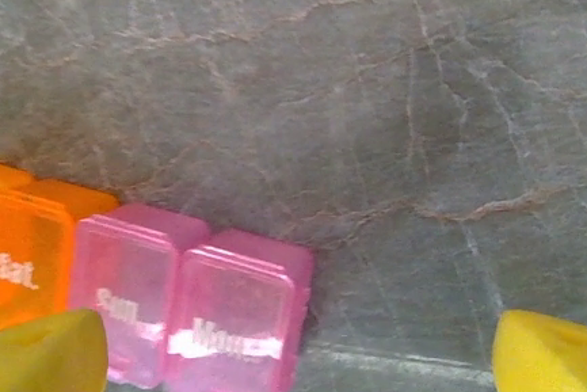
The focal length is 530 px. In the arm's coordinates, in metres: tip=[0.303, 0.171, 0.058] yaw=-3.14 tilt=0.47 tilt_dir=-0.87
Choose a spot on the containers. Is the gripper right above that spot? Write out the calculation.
Containers: at (117, 290)
Where the gripper would land: (352, 260)
Gap right in the image ≈ -0.052 m
Gap up in the image ≈ -0.005 m
Image right, in the arm's axes = (cos(yaw), sin(yaw)) = (cos(-3.14), sin(-3.14)) = (-1.000, -0.002)
Image up, in the arm's axes = (-sin(yaw), cos(yaw)) = (0.002, -1.000)
Move = gap right × image right + gap up × image up = -0.052 × (-1.000, -0.002) + (-0.005) × (0.002, -1.000) = (0.052, 0.005) m
Goal = tip + move = (0.303, 0.171) + (0.052, 0.005) = (0.355, 0.176) m
Length of the move = √(0.052² + 0.005²) = 0.052 m
Lined up (within 0.02 m)? 0.052 ≥ 0.02, so no
